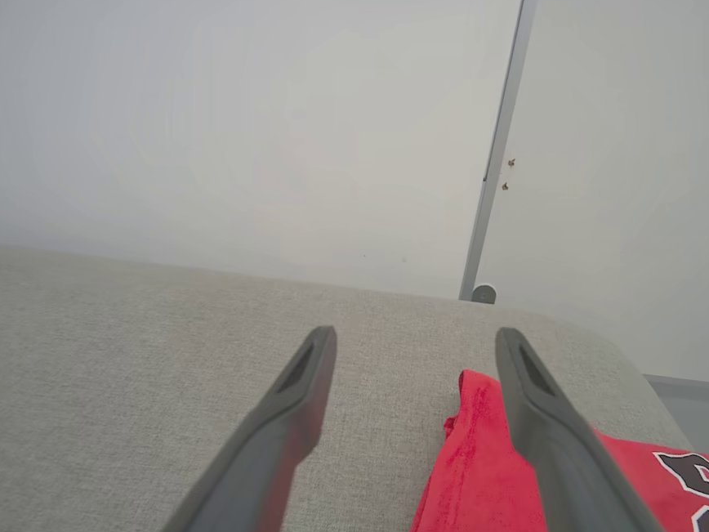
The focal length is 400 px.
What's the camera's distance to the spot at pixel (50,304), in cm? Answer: approximately 38.7cm
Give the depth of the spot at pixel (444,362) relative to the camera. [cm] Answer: approximately 34.9cm
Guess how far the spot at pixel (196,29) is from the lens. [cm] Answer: approximately 53.4cm
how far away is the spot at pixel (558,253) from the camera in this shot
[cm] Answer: approximately 65.9cm
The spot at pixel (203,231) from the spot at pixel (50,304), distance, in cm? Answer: approximately 30.5cm
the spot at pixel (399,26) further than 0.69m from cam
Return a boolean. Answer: false
